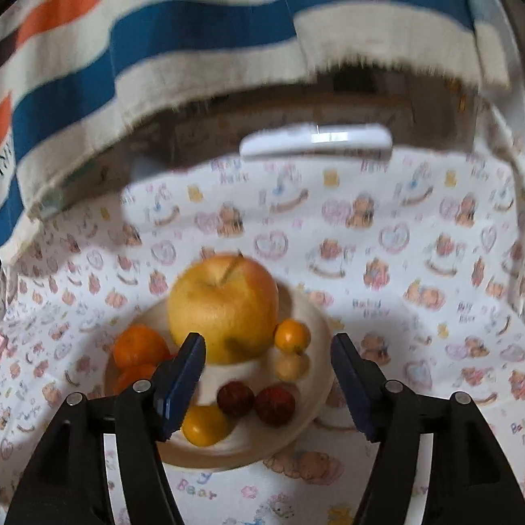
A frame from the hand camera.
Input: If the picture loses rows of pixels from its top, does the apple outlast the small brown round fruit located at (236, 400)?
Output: no
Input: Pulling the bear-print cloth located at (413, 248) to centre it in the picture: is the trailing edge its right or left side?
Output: right
